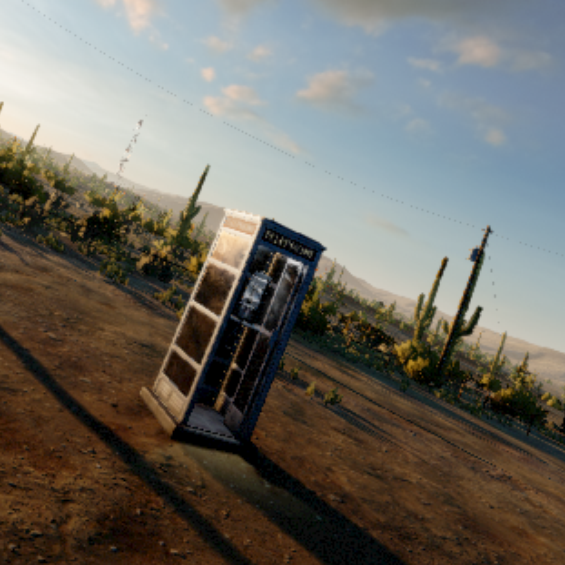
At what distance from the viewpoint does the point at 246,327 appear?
27.1 feet

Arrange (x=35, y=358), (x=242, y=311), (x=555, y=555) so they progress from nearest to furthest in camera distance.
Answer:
(x=35, y=358), (x=242, y=311), (x=555, y=555)

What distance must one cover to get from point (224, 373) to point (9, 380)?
295 centimetres

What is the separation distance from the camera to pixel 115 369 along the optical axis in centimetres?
845

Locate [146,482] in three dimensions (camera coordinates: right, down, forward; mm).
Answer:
(-1264, 1743, 5526)

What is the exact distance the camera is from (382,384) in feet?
75.3

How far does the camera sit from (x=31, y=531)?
398 centimetres

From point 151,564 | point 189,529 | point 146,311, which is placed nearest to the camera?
point 151,564

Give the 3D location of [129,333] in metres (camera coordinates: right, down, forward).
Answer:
(-2.99, 0.93, 11.29)

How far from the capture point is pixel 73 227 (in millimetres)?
21489

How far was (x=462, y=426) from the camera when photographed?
70.5 ft

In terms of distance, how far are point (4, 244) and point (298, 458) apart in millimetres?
10051

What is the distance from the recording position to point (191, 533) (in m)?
5.05

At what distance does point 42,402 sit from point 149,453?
1237 millimetres

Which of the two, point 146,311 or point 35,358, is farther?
point 146,311

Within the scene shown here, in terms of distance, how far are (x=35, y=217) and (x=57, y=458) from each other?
682 inches

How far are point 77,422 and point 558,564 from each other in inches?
282

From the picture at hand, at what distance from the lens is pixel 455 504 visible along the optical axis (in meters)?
10.2

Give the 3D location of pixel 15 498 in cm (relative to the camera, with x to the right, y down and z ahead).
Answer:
(-191, 149, 424)

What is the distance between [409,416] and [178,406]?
11.8 meters

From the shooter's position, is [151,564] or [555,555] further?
[555,555]

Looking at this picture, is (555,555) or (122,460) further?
(555,555)

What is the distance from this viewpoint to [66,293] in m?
12.3
